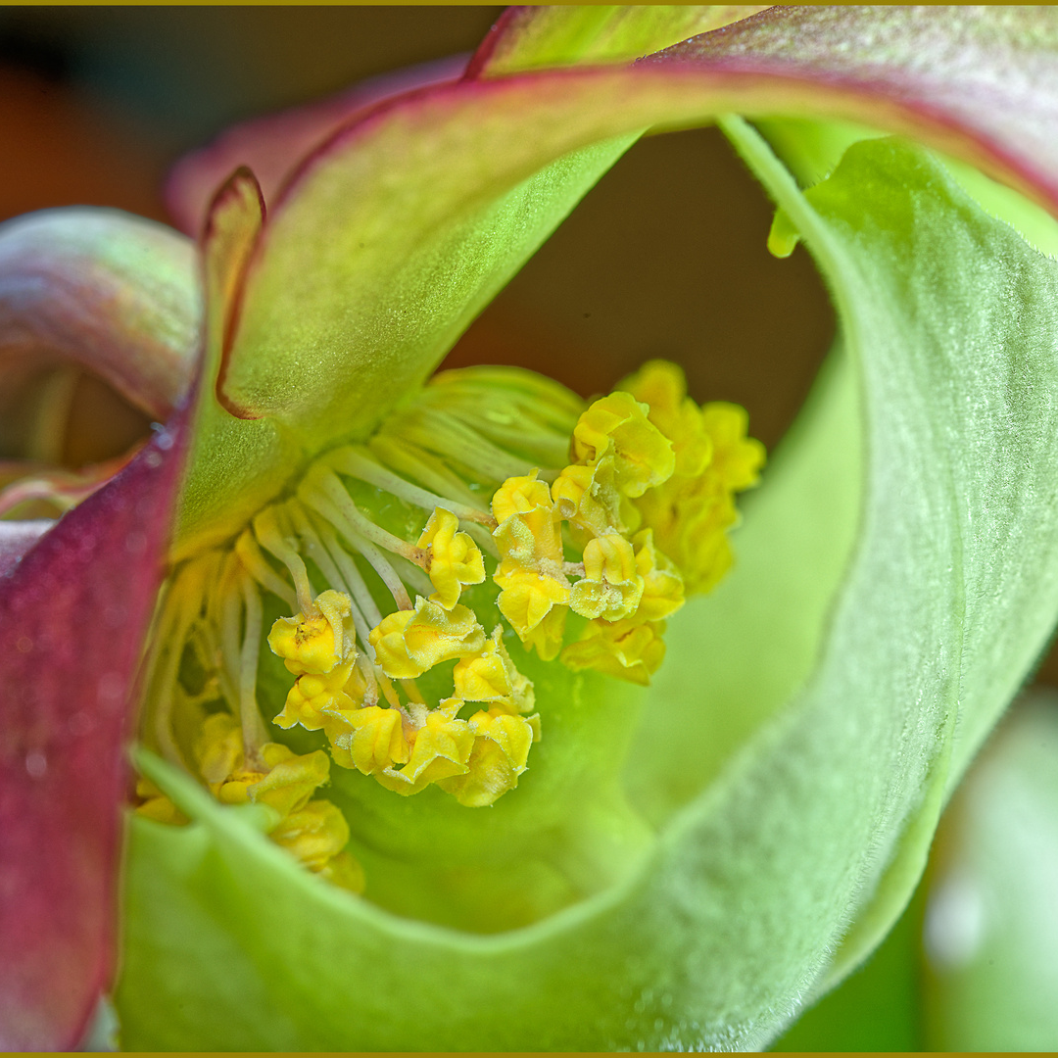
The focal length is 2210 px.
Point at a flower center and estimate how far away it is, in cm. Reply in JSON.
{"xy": [440, 594], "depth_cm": 8.0}
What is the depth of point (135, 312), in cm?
9.2
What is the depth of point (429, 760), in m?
0.080
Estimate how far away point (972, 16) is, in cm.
7.1
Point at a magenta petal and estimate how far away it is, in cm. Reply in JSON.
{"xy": [45, 330], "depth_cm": 9.5}
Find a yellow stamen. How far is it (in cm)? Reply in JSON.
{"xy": [424, 639], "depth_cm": 8.0}
